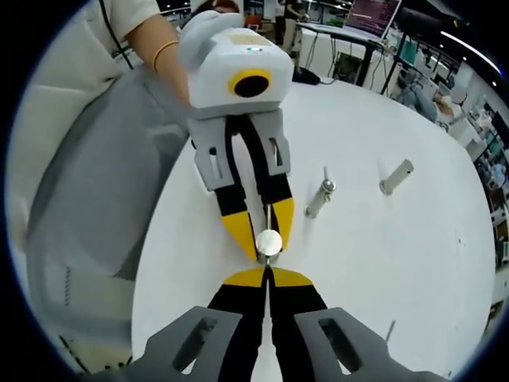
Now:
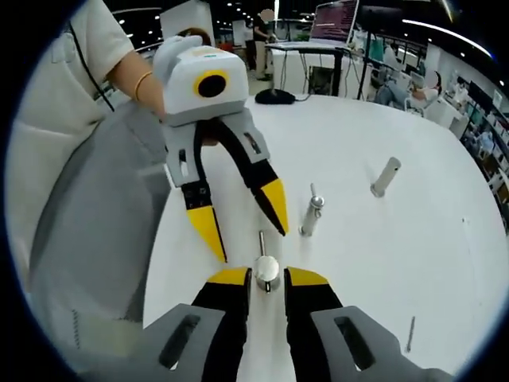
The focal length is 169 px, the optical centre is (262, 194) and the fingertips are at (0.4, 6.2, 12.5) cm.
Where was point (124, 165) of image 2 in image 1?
[136, 124]
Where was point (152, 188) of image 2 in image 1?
[161, 148]
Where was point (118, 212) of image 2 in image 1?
[124, 169]
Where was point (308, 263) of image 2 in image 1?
[308, 244]
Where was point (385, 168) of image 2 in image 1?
[397, 168]
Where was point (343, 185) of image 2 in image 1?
[355, 175]
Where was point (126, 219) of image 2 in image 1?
[131, 177]
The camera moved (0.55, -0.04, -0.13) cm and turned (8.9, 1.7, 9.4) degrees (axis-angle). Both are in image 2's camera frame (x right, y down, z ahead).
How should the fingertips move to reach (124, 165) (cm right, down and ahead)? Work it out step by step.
In image 1: (136, 124)
Lens distortion: too large to triangulate
Depth ≈ 19.9 cm
Right of the camera ≈ -22.0 cm
Down from the camera ≈ -4.5 cm
Offset = (right, down, depth) - fingertips = (-22.0, -4.5, 19.9) - (0.4, 6.2, 12.5) = (-22.4, -10.7, 7.4) cm
Is that point where the fingertips would close? no
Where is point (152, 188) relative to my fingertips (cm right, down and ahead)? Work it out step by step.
In image 1: (161, 148)
Lens distortion: too large to triangulate
Depth ≈ 24.8 cm
Right of the camera ≈ -19.2 cm
Down from the camera ≈ -1.1 cm
Offset = (right, down, depth) - fingertips = (-19.2, -1.1, 24.8) - (0.4, 6.2, 12.5) = (-19.6, -7.3, 12.3) cm
Is that point where the fingertips would close? no
